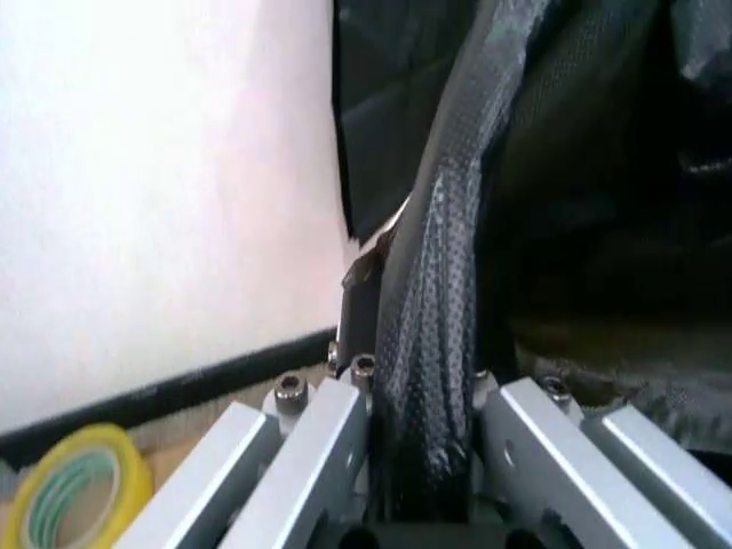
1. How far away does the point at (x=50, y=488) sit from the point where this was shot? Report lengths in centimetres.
39.8 centimeters
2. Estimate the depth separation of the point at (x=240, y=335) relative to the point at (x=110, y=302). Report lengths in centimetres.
8.9 centimeters
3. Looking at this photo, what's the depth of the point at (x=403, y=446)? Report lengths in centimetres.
8.5 centimeters
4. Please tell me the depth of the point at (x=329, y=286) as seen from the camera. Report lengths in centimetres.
52.3 centimeters
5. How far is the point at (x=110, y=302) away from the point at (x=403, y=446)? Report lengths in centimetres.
46.2 centimeters
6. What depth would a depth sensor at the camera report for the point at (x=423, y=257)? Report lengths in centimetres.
8.4 centimeters
